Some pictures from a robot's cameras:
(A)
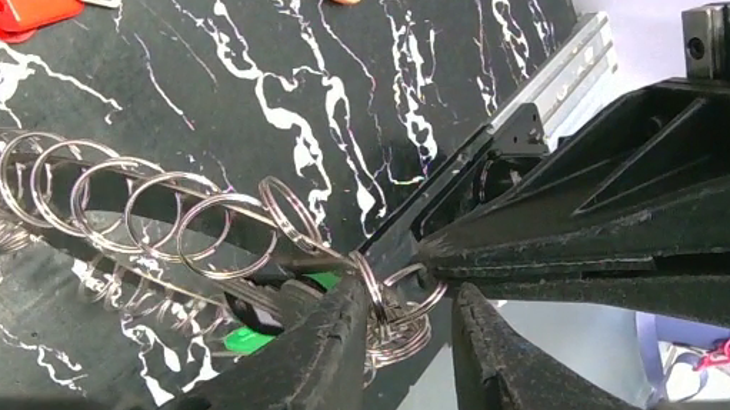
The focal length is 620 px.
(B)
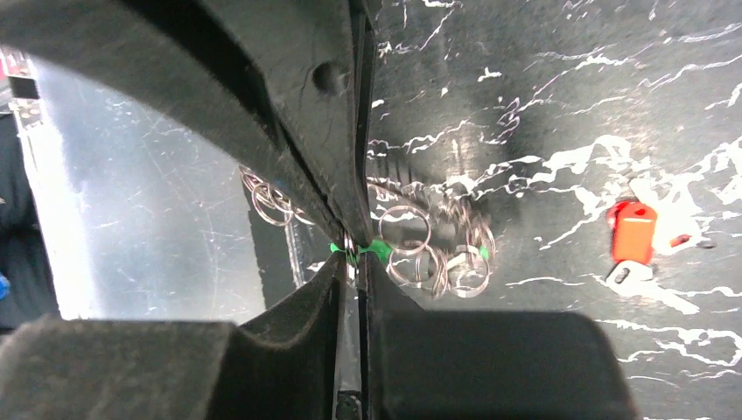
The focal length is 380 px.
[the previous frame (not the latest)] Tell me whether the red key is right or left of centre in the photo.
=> left
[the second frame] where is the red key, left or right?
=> right
